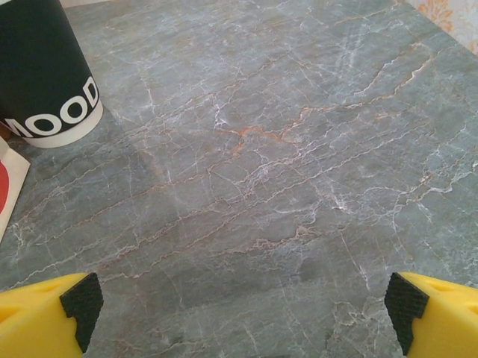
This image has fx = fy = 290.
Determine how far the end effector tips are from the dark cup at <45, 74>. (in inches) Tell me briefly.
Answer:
Estimated at 6.4 inches.
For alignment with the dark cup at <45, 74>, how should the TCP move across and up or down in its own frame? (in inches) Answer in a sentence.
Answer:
It's 4.4 inches to the left and 2.1 inches up.
